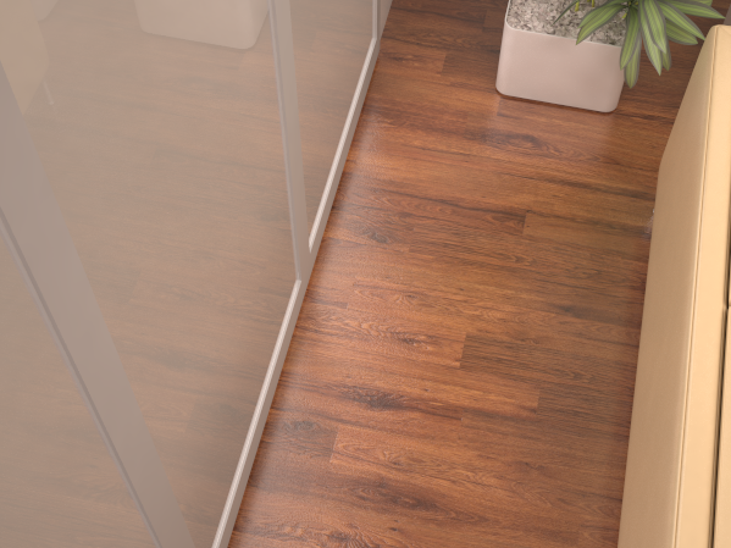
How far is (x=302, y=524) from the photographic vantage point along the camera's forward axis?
288cm

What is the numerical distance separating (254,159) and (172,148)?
566 millimetres

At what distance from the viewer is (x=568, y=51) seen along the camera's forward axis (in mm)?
3515

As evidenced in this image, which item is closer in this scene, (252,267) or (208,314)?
(208,314)

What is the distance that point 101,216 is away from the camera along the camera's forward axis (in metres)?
1.58

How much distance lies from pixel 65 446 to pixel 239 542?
134 centimetres

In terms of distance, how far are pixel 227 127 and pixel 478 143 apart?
1629 mm

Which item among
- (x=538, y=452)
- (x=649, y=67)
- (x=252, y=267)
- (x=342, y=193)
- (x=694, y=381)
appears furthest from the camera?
(x=649, y=67)

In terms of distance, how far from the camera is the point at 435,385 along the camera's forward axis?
10.2ft

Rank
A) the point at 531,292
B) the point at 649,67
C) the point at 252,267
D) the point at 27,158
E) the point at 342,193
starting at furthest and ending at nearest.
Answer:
the point at 649,67, the point at 342,193, the point at 531,292, the point at 252,267, the point at 27,158

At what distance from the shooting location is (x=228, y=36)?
6.70 ft

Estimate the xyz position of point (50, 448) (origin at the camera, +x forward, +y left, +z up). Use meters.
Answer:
(1.54, 0.45, -0.25)

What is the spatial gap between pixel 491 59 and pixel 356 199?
0.79 m

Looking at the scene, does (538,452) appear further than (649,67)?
No

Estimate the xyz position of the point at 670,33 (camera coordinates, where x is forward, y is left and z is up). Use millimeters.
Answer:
(3433, -971, 763)

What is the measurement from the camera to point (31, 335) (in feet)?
4.63

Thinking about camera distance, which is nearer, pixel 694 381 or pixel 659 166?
pixel 694 381

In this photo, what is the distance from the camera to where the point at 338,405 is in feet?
10.1

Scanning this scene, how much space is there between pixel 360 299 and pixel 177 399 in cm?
121

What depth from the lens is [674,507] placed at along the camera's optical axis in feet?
6.81

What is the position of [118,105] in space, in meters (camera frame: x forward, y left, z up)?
(1.57, 0.35, 0.24)

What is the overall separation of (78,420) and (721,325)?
1380mm

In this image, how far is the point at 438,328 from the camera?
10.6ft
